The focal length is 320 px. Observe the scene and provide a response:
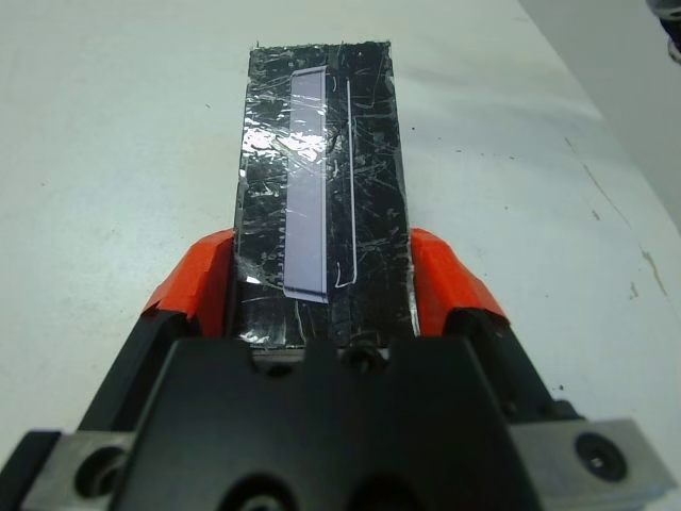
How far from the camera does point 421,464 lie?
42 mm

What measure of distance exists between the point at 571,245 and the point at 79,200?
0.227 meters

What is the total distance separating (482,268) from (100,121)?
0.195 meters

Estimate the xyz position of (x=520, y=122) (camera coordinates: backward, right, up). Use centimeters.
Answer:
(-22.3, 14.0, 10.1)

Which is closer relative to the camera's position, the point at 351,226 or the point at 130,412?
the point at 130,412

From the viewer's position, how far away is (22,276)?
0.108 metres

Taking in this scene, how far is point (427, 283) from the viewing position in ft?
0.325

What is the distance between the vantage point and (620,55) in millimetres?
258

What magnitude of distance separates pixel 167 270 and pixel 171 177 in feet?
0.165

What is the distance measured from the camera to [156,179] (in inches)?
5.57

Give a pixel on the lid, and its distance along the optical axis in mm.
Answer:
(319,191), 118 mm

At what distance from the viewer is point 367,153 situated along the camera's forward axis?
0.122 meters

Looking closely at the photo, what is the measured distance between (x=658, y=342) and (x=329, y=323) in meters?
0.149

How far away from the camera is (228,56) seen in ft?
0.690

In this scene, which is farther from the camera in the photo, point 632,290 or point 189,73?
point 189,73

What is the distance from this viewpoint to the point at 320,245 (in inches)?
4.36

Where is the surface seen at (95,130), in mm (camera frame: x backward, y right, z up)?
(-153, -108, 66)

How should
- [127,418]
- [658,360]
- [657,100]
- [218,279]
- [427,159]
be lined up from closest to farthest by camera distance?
[127,418], [218,279], [658,360], [427,159], [657,100]
